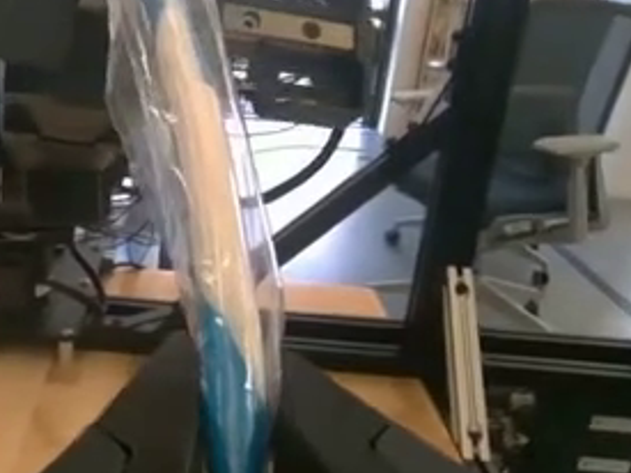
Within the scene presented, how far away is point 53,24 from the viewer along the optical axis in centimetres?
18.9

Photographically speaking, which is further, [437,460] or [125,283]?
[125,283]

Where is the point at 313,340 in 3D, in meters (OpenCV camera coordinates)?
(-0.006, 0.094, 0.685)

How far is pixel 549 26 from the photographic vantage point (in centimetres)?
289.6

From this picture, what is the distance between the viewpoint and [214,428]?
0.086 metres

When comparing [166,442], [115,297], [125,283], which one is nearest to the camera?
[166,442]

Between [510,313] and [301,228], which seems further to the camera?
[510,313]

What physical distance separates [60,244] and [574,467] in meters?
0.499

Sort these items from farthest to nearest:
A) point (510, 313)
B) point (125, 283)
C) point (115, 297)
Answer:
point (510, 313), point (125, 283), point (115, 297)

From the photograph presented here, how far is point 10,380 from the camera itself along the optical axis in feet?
1.857

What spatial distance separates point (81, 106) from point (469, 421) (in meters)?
0.435

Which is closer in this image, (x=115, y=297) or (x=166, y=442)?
(x=166, y=442)

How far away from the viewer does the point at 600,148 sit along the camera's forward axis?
243.8cm

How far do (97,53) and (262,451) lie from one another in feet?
0.590

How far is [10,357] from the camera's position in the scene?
0.595 meters

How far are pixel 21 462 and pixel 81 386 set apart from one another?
10.2 cm

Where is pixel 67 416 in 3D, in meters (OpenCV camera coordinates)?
(-0.185, 0.136, 0.536)

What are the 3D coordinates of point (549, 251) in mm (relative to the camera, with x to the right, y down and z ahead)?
(1059, 67, 3791)

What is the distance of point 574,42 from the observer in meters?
2.858

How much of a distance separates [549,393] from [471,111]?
26.7 centimetres

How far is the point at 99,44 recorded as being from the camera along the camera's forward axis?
0.230 metres

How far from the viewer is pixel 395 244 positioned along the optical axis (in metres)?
3.480
